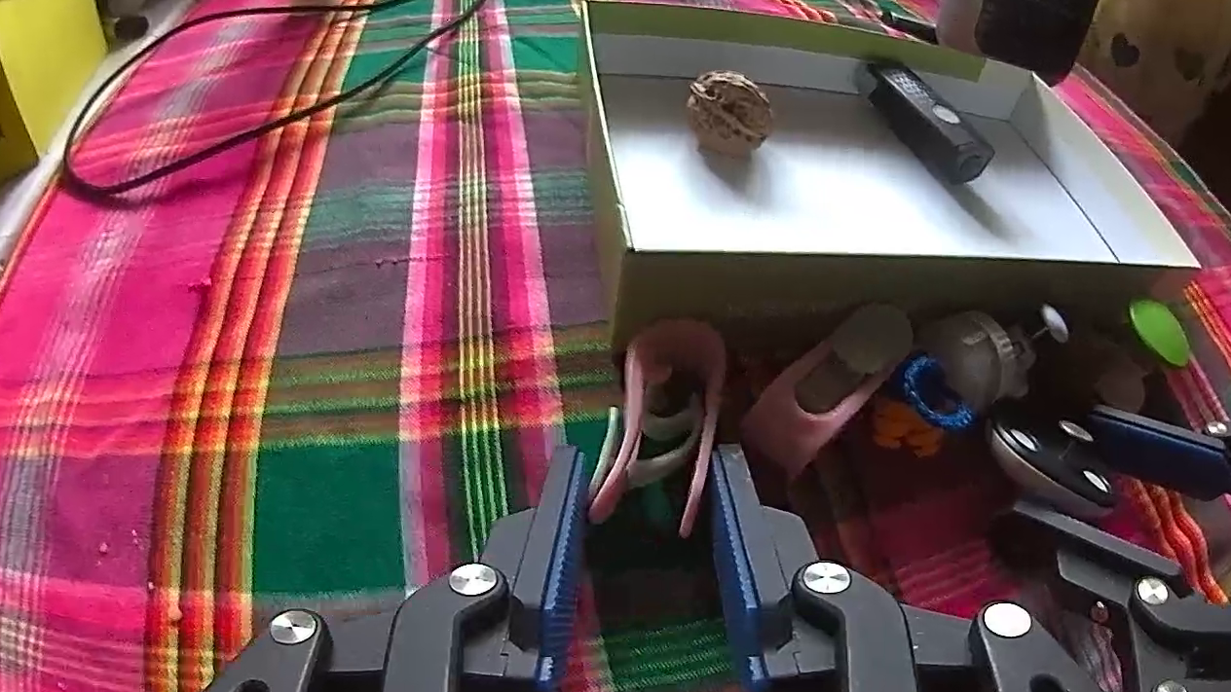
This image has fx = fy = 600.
**Question:** Of the brown knobbly ball or the black remote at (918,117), which would a right-moving sweep hit last?
**Answer:** the black remote

**Question:** In this photo, which way should my eyes move to go from the black remote to the brown knobbly ball, right or left?
**Answer:** left

